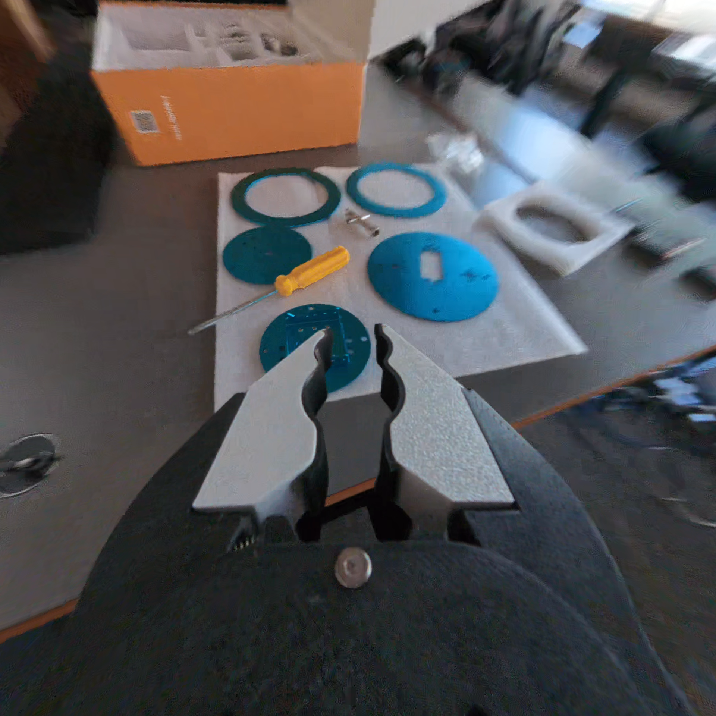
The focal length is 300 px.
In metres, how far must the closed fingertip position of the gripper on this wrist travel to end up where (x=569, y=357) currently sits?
0.192

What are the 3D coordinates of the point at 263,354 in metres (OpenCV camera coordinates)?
(-0.067, -0.003, 0.213)

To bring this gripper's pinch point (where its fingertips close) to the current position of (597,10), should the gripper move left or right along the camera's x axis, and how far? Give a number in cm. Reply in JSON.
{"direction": "right", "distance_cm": 75.0}

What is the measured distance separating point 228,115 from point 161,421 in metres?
0.359

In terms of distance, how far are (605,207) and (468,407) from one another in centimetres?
44.7

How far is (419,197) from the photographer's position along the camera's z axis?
0.353 meters

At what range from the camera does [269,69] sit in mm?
328

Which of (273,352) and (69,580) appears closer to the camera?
(69,580)

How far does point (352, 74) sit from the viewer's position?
362 mm

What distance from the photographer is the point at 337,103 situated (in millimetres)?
380

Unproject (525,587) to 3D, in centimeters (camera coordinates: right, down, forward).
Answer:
(2.7, 3.6, 4.8)

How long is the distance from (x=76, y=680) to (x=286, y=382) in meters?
0.070

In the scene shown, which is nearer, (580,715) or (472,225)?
(580,715)

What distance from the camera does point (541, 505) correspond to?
63 millimetres

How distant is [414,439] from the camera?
0.079 m

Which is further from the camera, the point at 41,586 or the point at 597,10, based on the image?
the point at 597,10

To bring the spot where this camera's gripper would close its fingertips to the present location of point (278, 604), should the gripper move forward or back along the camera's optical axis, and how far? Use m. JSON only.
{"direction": "back", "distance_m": 0.107}

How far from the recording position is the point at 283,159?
393 millimetres

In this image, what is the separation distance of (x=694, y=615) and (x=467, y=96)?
1.289 metres

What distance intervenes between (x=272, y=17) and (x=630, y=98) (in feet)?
11.320

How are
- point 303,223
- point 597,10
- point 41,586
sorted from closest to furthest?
point 41,586 → point 303,223 → point 597,10

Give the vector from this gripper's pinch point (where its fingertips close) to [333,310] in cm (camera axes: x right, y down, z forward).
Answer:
(-1.7, -2.3, 7.7)

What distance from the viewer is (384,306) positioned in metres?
0.253

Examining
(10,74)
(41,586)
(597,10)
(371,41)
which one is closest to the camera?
(41,586)

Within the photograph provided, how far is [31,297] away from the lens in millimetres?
235

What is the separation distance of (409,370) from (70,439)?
0.672 ft

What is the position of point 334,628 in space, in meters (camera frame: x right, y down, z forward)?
(-0.003, 0.039, 0.044)
